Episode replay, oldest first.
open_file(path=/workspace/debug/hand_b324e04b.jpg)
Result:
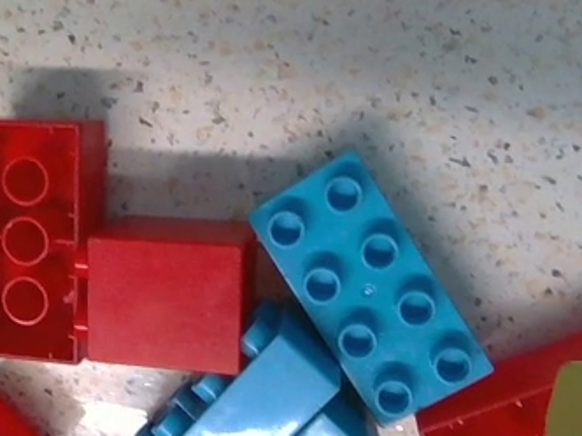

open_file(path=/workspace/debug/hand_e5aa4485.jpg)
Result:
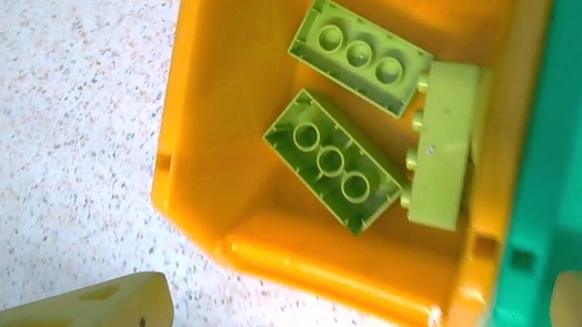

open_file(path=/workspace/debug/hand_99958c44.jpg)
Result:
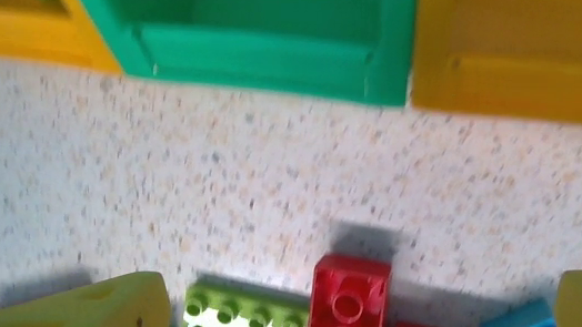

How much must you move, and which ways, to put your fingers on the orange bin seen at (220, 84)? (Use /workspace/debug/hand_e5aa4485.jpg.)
0.053 m to the left, 0.015 m up and 0.089 m forward
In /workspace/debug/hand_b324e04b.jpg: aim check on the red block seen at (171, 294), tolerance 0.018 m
no
